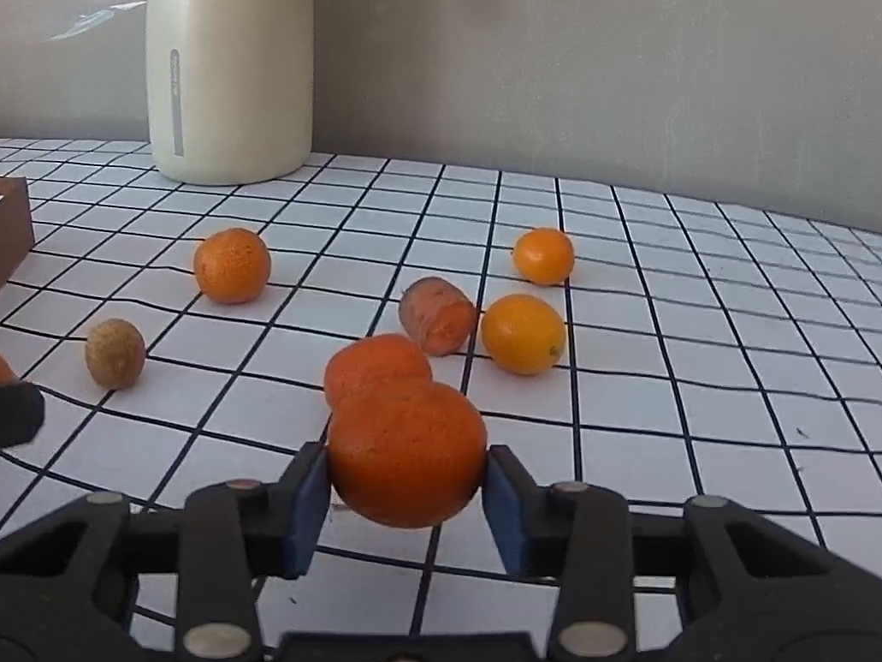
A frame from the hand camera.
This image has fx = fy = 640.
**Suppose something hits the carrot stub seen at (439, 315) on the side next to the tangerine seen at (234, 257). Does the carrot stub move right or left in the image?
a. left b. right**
b

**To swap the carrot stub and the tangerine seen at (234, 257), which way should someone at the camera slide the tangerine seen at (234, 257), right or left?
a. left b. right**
b

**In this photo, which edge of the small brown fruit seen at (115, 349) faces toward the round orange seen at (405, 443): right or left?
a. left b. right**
b

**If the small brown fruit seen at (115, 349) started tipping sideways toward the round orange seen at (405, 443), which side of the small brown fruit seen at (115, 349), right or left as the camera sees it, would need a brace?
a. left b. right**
b

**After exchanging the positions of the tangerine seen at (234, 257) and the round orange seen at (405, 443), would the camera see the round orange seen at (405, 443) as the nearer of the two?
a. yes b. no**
b

